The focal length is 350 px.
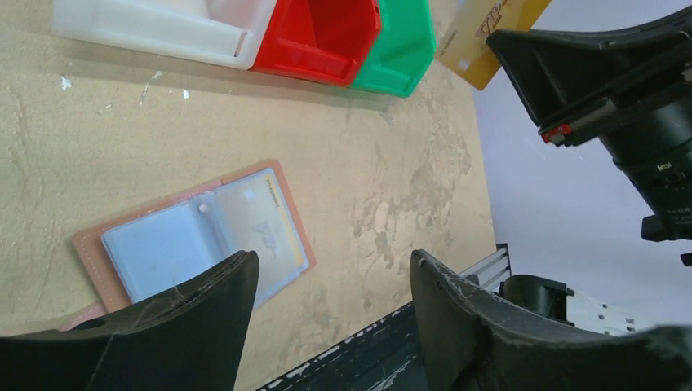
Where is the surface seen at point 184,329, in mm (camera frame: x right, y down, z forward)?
(-38, 30, 80)

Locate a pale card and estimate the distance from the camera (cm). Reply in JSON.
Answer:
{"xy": [265, 228], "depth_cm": 28.3}

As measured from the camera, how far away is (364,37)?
327mm

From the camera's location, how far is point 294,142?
0.332 metres

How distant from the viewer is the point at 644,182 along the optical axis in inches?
9.79

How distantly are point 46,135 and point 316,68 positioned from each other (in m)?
0.201

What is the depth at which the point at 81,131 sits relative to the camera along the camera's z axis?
204 mm

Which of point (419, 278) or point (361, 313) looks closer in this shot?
point (419, 278)

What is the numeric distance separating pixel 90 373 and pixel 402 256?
41.3 centimetres

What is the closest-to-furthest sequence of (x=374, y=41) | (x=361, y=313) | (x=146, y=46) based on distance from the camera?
(x=146, y=46) → (x=374, y=41) → (x=361, y=313)

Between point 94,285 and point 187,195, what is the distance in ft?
0.255

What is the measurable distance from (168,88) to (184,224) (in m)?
0.098

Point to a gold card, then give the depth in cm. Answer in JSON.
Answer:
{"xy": [483, 34], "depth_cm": 27.7}

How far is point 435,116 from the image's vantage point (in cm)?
57.6

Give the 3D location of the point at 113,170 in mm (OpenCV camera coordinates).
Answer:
(-146, -17, 214)

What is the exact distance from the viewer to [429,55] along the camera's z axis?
1.367 ft

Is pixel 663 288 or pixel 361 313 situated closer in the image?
pixel 361 313

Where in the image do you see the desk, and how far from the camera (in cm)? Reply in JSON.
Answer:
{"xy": [392, 163], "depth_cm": 45.8}

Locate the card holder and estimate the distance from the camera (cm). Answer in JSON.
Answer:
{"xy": [192, 238], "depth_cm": 23.4}

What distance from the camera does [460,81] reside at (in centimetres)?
68.5

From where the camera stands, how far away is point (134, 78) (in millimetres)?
229
